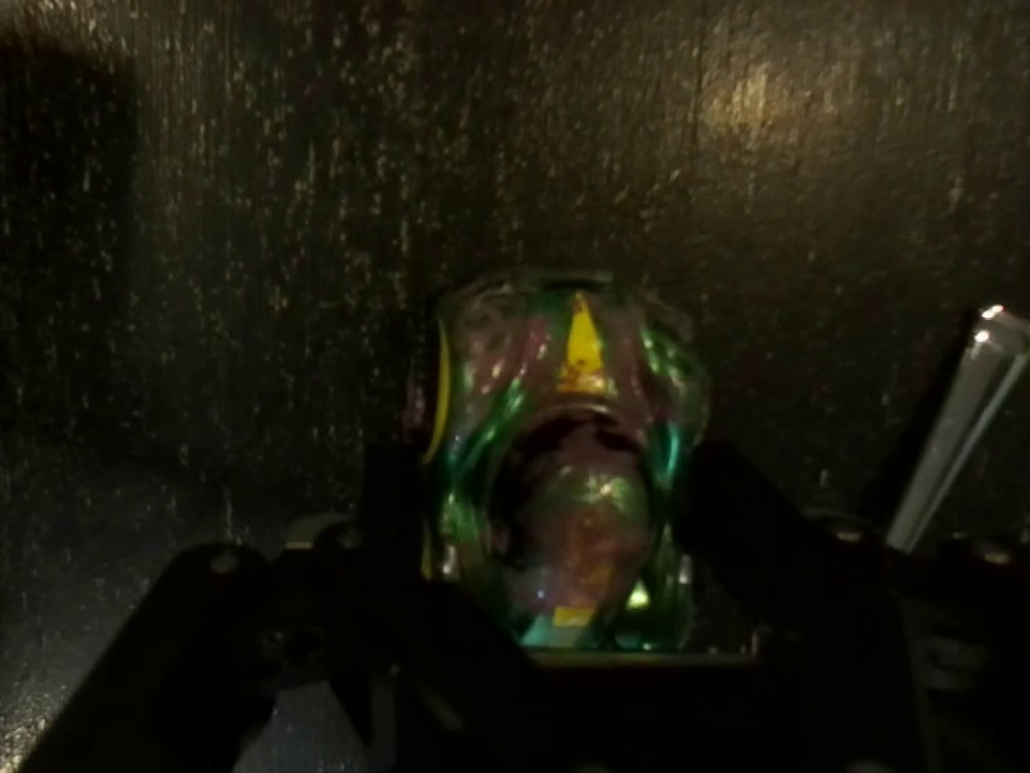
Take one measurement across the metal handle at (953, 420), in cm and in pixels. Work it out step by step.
Real size ~ 5.3 cm
Opposite edges: (896, 513), (1018, 318)
Apparent size = sqrt((1018 - 896)**2 + (513 - 318)**2) = 230 px
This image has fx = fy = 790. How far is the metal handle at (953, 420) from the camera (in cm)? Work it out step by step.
Depth = focal length * real size / apparent size = 790 * 5.3 / 230 = 18.2 cm
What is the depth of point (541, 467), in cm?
14.4
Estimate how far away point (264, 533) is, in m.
0.18
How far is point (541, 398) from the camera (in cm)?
15.0
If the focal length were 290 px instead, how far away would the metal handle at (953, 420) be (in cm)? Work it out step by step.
Depth = focal length * real size / apparent size = 290 * 5.3 / 230 = 6.7 cm
